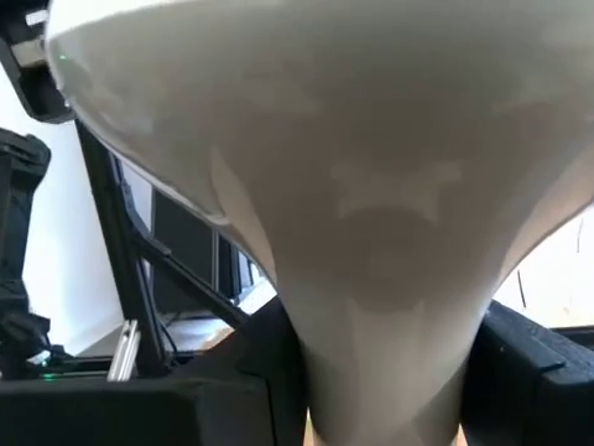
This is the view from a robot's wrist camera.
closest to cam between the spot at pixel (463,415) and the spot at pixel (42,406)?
The spot at pixel (42,406).
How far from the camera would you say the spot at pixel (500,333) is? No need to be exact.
Roughly 7 centimetres.
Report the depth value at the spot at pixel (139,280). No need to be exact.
Roughly 57 centimetres.
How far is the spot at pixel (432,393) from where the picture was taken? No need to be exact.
Roughly 7 centimetres.
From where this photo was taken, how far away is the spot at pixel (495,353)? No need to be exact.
Roughly 7 centimetres.
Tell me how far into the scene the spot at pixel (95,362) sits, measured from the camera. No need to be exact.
Roughly 66 centimetres.
